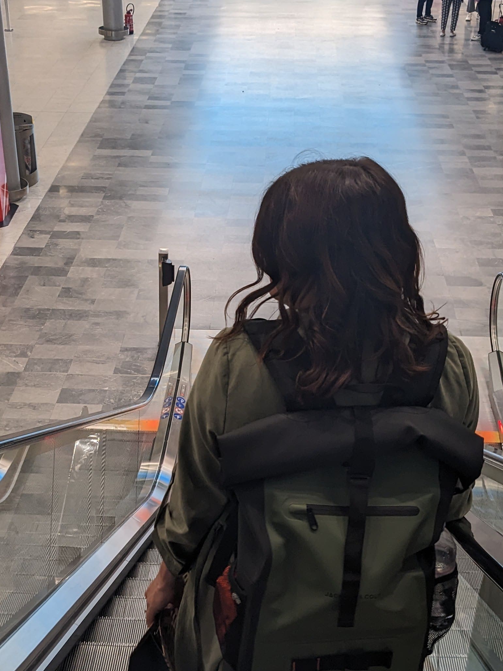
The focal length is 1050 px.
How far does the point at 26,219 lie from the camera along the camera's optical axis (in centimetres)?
1204

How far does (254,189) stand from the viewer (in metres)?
12.8

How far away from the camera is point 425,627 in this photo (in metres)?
1.81

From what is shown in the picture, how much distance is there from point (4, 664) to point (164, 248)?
8.16 m

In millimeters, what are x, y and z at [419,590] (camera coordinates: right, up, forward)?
(281, -427, 1759)

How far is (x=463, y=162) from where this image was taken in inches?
549

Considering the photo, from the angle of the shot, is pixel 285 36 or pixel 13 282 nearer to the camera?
pixel 13 282

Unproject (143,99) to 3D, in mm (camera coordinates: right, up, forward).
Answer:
(-1676, 3644, 16294)

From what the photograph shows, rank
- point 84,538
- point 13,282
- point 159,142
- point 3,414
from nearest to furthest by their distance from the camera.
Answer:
point 84,538
point 3,414
point 13,282
point 159,142

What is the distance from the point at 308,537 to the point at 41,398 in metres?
7.09

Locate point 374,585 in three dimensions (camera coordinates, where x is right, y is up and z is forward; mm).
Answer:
(201, -408, 1714)

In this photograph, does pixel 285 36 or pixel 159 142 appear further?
pixel 285 36

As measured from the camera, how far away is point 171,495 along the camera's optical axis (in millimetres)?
1920

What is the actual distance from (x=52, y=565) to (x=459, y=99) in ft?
45.1

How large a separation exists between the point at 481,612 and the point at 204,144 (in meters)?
12.4

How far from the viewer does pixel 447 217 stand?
40.0 ft

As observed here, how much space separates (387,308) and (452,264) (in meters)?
9.52

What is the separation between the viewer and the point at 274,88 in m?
16.9

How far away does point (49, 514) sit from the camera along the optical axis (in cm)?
445

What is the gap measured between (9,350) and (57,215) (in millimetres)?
3284

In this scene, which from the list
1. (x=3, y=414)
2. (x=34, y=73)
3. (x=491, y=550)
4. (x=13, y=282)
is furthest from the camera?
(x=34, y=73)

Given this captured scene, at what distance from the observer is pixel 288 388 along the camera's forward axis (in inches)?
67.1

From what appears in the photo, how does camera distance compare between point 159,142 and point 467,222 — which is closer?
point 467,222
